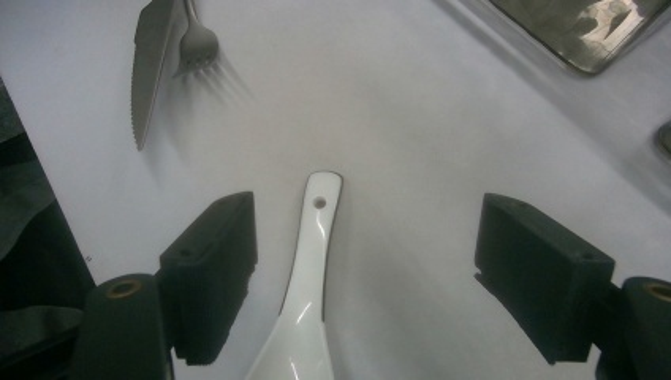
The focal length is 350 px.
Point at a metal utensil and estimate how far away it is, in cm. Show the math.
Location: (198, 43)
Endpoints: (182, 37), (217, 42)
Apparent size = √((217 - 182)² + (42 - 37)²) = 35 px
Actual size ≈ 2.2 cm
Depth = focal length × actual size / apparent size = 350 × 2.2 / 35 = 22.0 cm
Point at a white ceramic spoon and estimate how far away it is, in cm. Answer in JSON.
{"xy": [295, 358], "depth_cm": 13.6}
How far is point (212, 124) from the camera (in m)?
0.187
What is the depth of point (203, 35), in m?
0.208
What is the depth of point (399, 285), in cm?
15.3
